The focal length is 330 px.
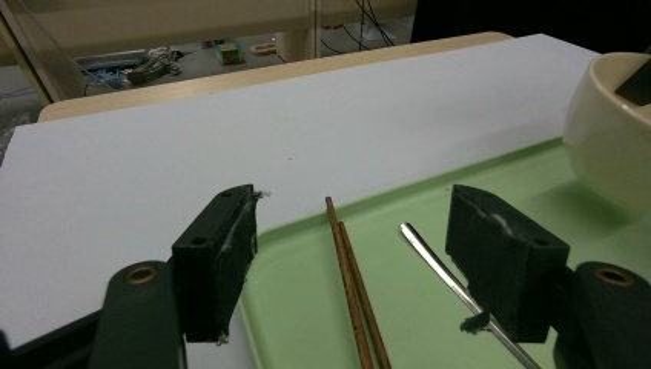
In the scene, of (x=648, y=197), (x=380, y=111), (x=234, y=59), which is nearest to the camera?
(x=648, y=197)

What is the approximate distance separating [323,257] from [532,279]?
0.167 metres

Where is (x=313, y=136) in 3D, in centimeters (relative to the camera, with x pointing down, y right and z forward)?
(-4.9, -0.9, 34.2)

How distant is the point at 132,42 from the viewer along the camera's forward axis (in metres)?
1.368

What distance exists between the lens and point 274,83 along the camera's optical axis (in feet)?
1.409

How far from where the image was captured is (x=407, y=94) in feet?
1.362

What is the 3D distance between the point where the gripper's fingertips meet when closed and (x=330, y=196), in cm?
16.4

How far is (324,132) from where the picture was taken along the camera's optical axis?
0.346m

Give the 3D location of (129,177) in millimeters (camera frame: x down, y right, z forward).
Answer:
(-5, -168, 287)

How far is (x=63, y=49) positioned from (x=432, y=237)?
5.316ft

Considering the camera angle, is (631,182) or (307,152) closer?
(631,182)

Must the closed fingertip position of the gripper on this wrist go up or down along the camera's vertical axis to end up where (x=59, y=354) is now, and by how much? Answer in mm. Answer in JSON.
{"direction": "down", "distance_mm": 23}

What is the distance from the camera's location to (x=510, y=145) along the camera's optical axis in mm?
338

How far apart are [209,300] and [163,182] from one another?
0.799ft

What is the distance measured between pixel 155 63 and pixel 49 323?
85.08 inches

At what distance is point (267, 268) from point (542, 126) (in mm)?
338

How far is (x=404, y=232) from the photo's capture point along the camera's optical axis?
0.800ft

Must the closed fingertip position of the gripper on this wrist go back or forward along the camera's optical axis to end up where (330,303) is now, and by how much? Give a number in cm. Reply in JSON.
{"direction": "forward", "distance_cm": 9.0}

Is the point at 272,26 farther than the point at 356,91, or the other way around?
the point at 272,26

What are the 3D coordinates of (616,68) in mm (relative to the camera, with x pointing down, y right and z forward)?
(-86, 220, 247)

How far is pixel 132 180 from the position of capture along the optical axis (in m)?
0.284

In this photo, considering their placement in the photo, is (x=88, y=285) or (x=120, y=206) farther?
(x=120, y=206)

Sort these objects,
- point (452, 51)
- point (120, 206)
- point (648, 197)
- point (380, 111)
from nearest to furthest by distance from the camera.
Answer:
point (648, 197) → point (120, 206) → point (380, 111) → point (452, 51)

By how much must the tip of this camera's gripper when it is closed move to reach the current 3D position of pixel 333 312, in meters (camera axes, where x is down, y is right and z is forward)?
(0.071, -0.004, 0.085)

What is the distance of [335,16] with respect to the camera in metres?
1.645

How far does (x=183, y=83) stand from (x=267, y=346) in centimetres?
39.8

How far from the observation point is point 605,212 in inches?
10.45
